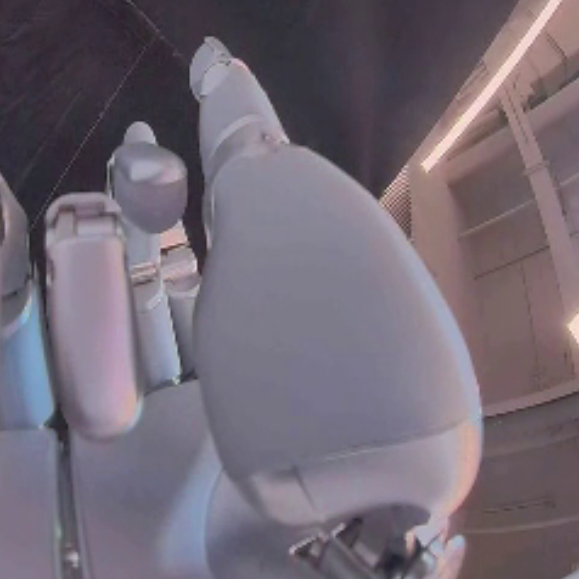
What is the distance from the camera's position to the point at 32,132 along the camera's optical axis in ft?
1.64

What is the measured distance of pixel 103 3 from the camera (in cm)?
60.2

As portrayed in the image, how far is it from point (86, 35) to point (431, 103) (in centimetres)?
116.3

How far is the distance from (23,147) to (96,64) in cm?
25.3

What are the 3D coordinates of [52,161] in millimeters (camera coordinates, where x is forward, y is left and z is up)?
(539, 492, 190)

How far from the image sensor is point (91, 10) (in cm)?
57.9

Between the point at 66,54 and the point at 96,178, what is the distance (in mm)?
255

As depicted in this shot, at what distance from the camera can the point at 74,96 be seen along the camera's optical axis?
56.6 centimetres

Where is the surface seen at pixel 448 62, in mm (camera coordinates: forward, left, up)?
(971, -591, 599)

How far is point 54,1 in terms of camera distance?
0.50 meters

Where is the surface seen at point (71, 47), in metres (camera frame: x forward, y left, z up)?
(0.550, 0.504, 0.428)

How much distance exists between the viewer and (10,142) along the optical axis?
1.530ft

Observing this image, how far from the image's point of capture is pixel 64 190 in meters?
0.56

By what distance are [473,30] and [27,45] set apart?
1.33m

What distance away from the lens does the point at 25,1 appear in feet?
1.46

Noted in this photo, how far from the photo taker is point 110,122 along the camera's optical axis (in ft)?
2.10
